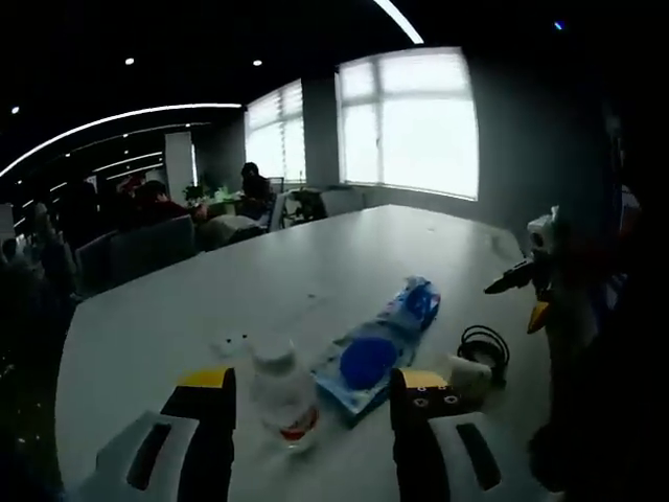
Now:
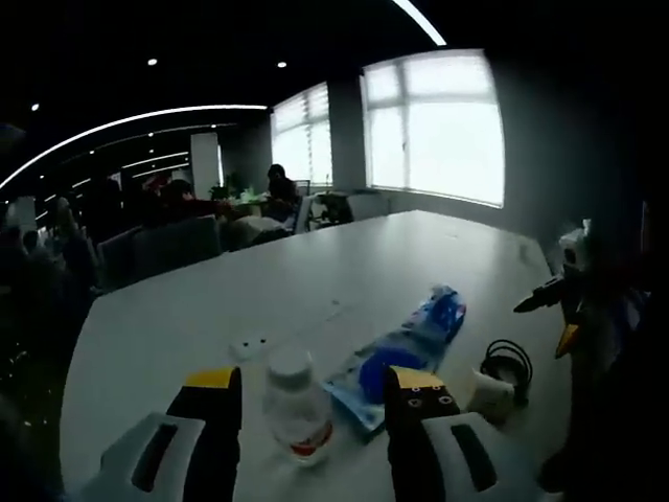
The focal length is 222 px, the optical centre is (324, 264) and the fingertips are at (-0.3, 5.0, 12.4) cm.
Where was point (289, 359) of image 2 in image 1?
[273, 345]
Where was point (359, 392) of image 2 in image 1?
[340, 379]
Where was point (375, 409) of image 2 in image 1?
[358, 394]
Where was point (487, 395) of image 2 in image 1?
[463, 377]
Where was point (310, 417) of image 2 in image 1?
[297, 403]
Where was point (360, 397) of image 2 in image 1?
[342, 384]
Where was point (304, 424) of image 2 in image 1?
[292, 409]
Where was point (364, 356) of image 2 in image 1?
[343, 345]
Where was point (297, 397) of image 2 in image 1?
[284, 383]
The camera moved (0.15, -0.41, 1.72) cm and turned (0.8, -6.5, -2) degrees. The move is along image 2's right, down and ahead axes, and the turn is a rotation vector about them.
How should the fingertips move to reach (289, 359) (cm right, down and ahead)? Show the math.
Match in image 1: (273, 345)
Lens distortion: too large to triangulate
Depth by eye ≈ 14.6 cm
Right of the camera ≈ -2.5 cm
Down from the camera ≈ 6.7 cm
Offset = (right, down, depth) - fingertips = (-2.5, 6.7, 14.6) - (-0.3, 5.0, 12.4) = (-2.2, 1.7, 2.2) cm
Between the fingers? no
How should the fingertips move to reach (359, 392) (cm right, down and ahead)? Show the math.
Match in image 1: (340, 379)
Lens distortion: too large to triangulate
Depth by eye ≈ 28.0 cm
Right of the camera ≈ 5.0 cm
Down from the camera ≈ 18.6 cm
Offset = (right, down, depth) - fingertips = (5.0, 18.6, 28.0) - (-0.3, 5.0, 12.4) = (5.3, 13.6, 15.6) cm
Between the fingers? no
